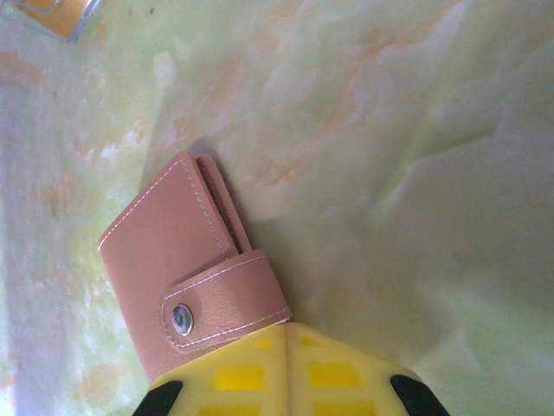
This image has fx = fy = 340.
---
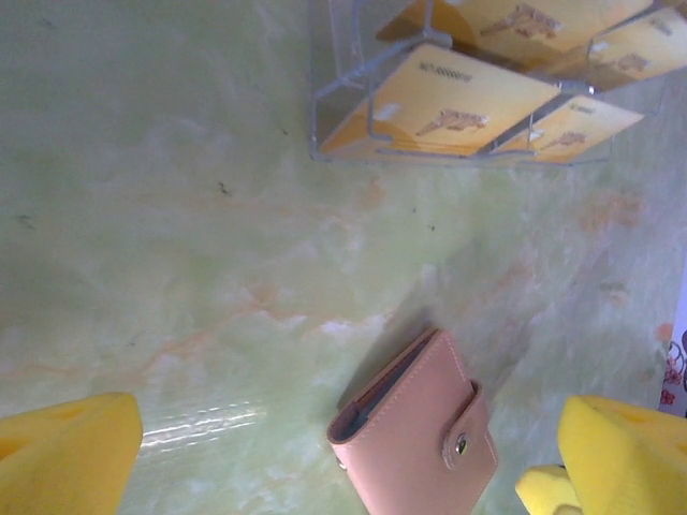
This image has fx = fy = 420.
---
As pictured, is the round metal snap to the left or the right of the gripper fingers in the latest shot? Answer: right
